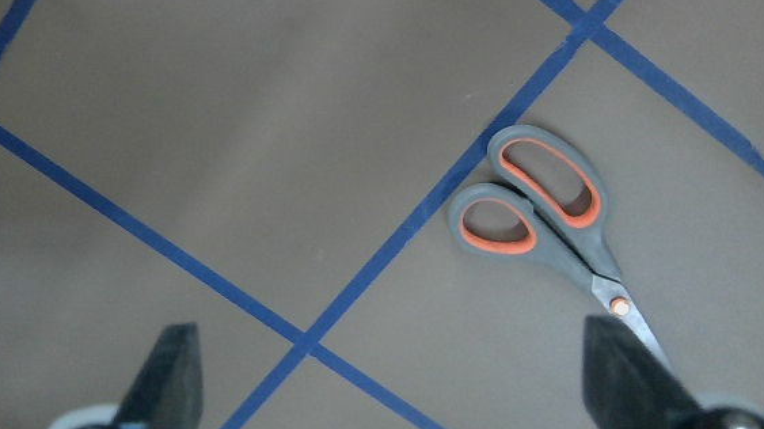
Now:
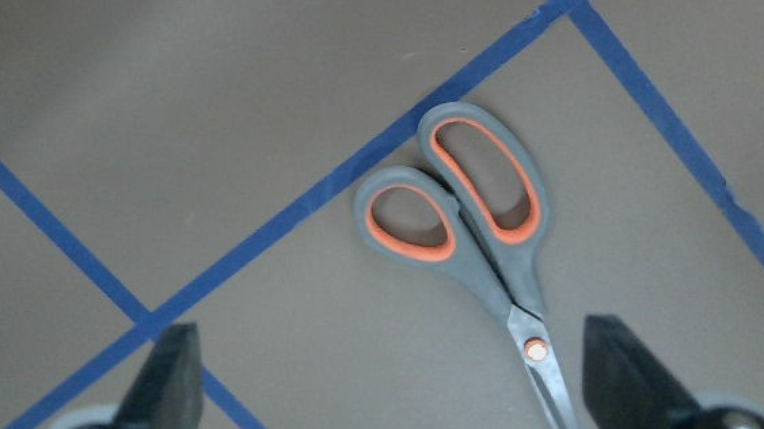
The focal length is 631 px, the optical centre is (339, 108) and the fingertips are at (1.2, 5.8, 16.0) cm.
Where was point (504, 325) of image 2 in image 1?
[590, 292]
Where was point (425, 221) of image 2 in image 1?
[508, 222]
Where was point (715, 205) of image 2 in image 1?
[746, 164]
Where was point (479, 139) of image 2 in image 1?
[538, 150]
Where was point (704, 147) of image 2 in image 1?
[727, 119]
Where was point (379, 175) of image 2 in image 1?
[463, 194]
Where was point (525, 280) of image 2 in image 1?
[600, 253]
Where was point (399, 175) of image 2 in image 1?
[480, 191]
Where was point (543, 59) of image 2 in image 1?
[577, 77]
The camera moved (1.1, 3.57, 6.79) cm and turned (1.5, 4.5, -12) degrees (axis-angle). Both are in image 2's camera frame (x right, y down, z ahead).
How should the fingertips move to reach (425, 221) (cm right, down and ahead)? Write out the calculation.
In image 1: (508, 222)
Lens distortion: small
Corrected for the turn = (508, 222) rotated by (-1.5, -4.5, 12) degrees = (428, 264)
Shift in y = 264 - 221 = 43 px
Pixels from centre = 264 - 108 = 156 px
Depth = (focal length * move down - pixels from centre * move ahead) / shift = (631 * 3.57 - 156 * 6.79) / 43 = (2252.67 - 1059.24) / 43 = 1193.43 / 43 = 27.8 cm
Right of the camera = (x - centre x) * depth / focal length = (425 - 339) * 27.8 / 631 = 3.8 cm
Down from the camera = (y - centre y) * depth / focal length = (221 - 108) * 27.8 / 631 = 5.0 cm
Offset = (right, down, depth) - fingertips = (3.8, 5.0, 27.8) - (1.2, 5.8, 16.0) = (2.6, -0.8, 11.8) cm
Would closing now pinch that exact spot? no
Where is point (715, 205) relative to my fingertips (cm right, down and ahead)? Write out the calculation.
In image 1: (746, 164)
Lens distortion: small
Corrected for the turn = (746, 164) rotated by (-1.5, -4.5, 12) degrees = (660, 253)
Shift in x = 660 - 715 = -55 px
Pixels from centre = 660 - 339 = 321 px
Depth = (focal length * move right - pixels from centre * move ahead) / shift = (631 * 1.1 - 321 * 6.79) / (-55) = (694.1 - 2179.59) / (-55) = -1485.49 / (-55) = 27.0 cm
Right of the camera = (x - centre x) * depth / focal length = (715 - 339) * 27.0 / 631 = 16.1 cm
Down from the camera = (y - centre y) * depth / focal length = (205 - 108) * 27.0 / 631 = 4.2 cm
Offset = (right, down, depth) - fingertips = (16.1, 4.2, 27.0) - (1.2, 5.8, 16.0) = (14.9, -1.6, 11.0) cm
Would closing now pinch that exact spot? no
